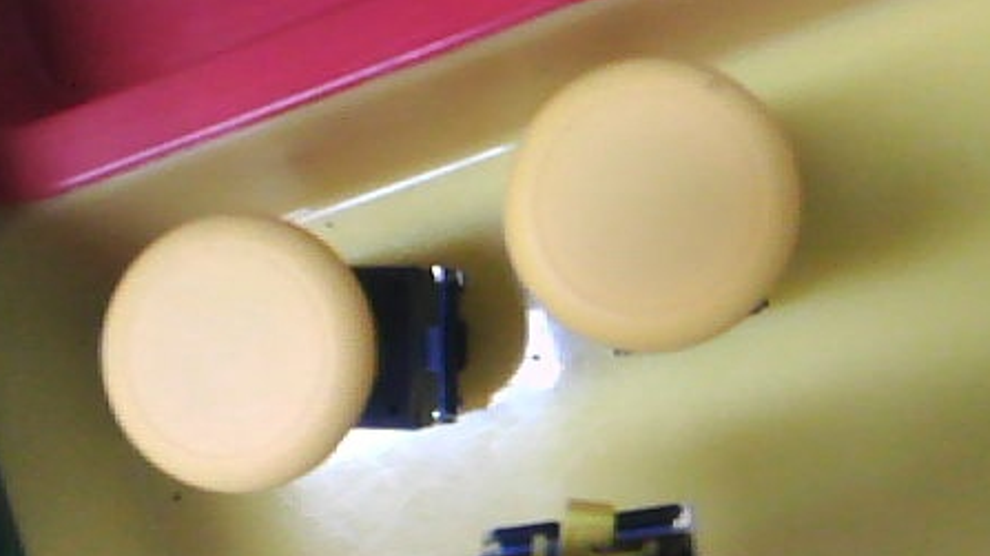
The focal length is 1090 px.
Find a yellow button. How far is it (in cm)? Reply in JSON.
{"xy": [656, 189], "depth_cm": 13.8}
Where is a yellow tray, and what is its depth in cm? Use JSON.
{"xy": [971, 441], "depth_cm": 20.7}
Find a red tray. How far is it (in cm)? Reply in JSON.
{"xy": [85, 16], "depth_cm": 23.0}
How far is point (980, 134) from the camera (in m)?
0.206
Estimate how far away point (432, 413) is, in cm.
19.4
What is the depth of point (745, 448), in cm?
21.3
